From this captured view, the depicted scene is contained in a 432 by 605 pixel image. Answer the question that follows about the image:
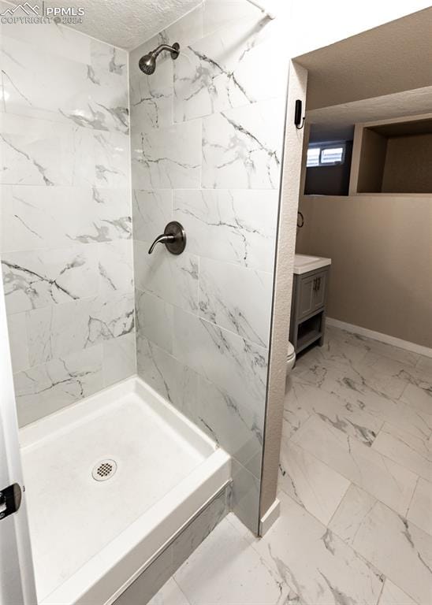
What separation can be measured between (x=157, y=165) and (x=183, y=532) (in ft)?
5.33

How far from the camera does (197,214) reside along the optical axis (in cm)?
140

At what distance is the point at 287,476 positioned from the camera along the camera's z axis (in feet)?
5.80

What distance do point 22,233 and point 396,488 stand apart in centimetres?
224

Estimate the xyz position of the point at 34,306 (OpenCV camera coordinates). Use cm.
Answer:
(-87, 2, 155)

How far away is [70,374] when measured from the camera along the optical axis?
177cm

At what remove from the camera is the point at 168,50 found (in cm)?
128

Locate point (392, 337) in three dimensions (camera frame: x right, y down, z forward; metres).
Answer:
(1.76, 0.35, 3.22)

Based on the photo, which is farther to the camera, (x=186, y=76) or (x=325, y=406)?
(x=325, y=406)

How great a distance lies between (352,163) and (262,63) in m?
2.63

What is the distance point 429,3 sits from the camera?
73 centimetres

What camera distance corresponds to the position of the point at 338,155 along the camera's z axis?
3951 millimetres

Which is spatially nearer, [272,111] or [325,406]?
[272,111]

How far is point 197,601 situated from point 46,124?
2048 millimetres

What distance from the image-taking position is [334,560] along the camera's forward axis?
1.37 meters

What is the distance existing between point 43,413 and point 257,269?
1.39 m

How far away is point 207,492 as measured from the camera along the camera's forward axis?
140 centimetres

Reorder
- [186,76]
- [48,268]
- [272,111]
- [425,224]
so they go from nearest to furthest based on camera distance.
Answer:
[272,111], [186,76], [48,268], [425,224]

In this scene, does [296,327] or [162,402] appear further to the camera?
[296,327]

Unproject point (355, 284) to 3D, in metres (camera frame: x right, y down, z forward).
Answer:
(1.48, -0.19, 3.41)

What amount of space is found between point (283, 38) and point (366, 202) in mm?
2533

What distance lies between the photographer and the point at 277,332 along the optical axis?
4.02 ft

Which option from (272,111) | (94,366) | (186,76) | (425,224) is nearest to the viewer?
(272,111)
